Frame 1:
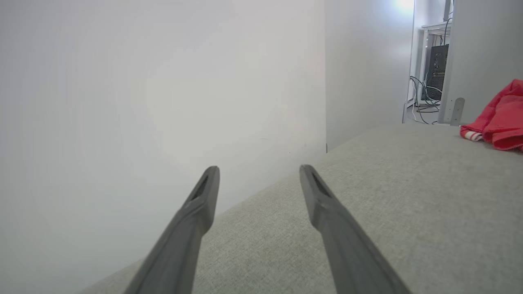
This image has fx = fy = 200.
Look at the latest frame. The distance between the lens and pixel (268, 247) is 7 inches.
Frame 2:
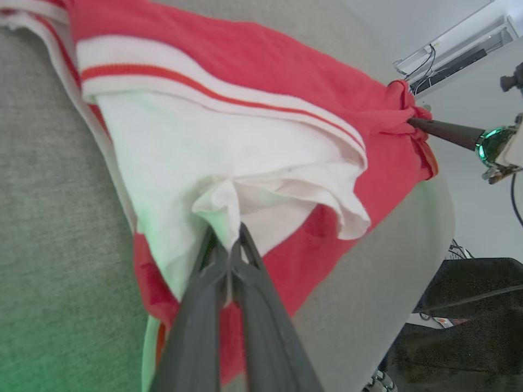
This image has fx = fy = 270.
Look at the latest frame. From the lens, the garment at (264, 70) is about 7 inches away.
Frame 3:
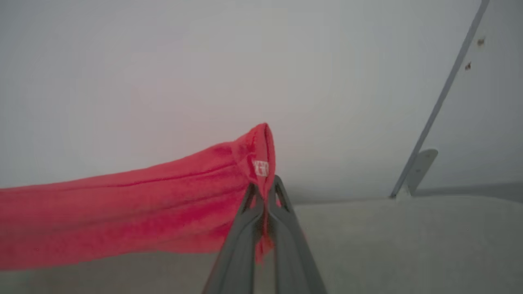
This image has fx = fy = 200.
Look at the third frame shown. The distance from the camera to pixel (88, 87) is 11 inches.
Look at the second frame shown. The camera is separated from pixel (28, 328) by 3 inches.
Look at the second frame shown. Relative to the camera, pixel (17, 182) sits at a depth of 3 inches.
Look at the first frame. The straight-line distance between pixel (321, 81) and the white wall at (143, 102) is 18 inches.
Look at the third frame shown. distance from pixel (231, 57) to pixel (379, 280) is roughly 12 inches
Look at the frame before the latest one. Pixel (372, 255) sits 9 inches from the camera.
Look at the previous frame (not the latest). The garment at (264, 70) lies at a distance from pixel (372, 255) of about 7 inches.
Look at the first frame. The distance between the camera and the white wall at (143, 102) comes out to 12 inches.
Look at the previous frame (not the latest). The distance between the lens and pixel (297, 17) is 10 inches.
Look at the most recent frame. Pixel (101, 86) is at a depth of 11 inches.
